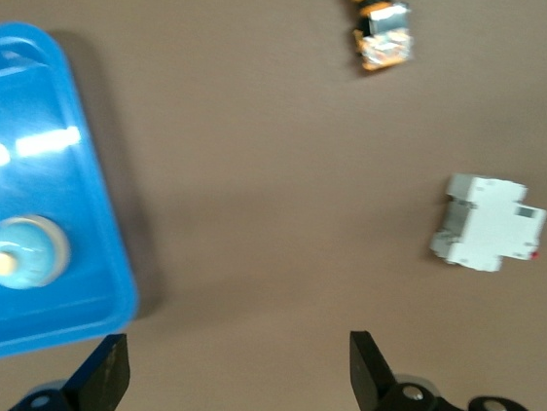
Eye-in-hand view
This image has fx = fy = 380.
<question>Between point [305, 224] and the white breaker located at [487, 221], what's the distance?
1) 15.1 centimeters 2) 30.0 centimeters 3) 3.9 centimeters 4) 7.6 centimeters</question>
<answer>1) 15.1 centimeters</answer>
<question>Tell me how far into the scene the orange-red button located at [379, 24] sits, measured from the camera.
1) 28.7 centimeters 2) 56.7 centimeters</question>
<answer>1) 28.7 centimeters</answer>
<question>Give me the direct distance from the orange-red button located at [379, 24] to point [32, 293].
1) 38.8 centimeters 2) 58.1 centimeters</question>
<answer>1) 38.8 centimeters</answer>
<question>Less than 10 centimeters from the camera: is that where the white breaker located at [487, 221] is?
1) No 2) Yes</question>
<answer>1) No</answer>
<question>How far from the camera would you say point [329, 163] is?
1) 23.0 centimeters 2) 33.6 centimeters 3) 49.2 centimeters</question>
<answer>2) 33.6 centimeters</answer>
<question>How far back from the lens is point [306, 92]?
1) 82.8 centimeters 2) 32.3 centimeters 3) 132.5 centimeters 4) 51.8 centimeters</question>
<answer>2) 32.3 centimeters</answer>
